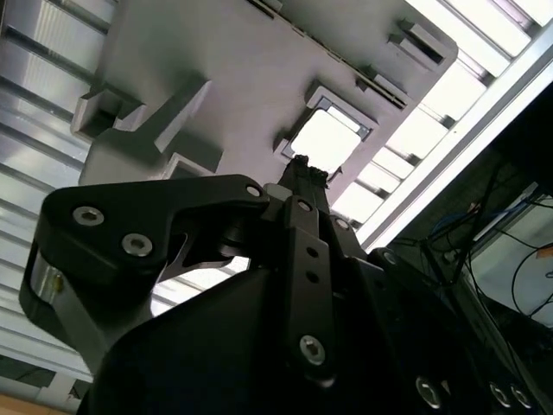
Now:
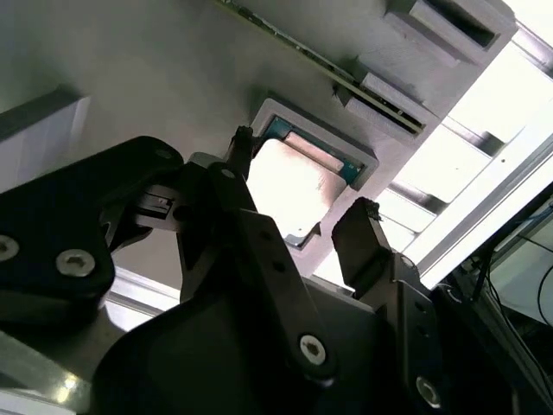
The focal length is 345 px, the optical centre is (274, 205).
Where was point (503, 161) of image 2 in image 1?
[455, 132]
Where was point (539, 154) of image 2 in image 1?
[477, 129]
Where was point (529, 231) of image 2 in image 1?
[505, 225]
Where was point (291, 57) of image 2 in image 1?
[333, 63]
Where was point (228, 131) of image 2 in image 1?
[291, 105]
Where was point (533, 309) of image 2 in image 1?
[508, 298]
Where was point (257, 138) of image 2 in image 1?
[311, 109]
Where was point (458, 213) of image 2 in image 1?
[428, 166]
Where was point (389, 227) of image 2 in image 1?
[384, 175]
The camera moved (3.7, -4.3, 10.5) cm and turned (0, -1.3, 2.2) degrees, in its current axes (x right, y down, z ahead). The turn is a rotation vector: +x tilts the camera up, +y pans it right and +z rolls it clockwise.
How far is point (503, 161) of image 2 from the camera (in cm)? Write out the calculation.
Same point in image 1: (455, 132)
Lens distortion: small
With the camera's turn undone = (455, 132) rotated by (0, 1.3, -2.2) degrees = (462, 124)
Shift in x = 462 - 503 = -41 px
Pixels from centre = 462 - 274 = 188 px
Depth = (focal length * move right - pixels from centre * move ahead) / shift = (345 * 3.7 - 188 * 10.5) / (-41) = (1276.5 - 1974) / (-41) = -697.5 / (-41) = 17.0 cm
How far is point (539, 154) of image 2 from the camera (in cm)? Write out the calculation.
Same point in image 1: (477, 129)
Lens distortion: small
With the camera's turn undone = (477, 129) rotated by (0, 1.3, -2.2) degrees = (485, 120)
Shift in x = 485 - 539 = -54 px
Pixels from centre = 485 - 274 = 211 px
Depth = (focal length * move right - pixels from centre * move ahead) / shift = (345 * 3.7 - 211 * 10.5) / (-54) = (1276.5 - 2215.5) / (-54) = -939 / (-54) = 17.4 cm
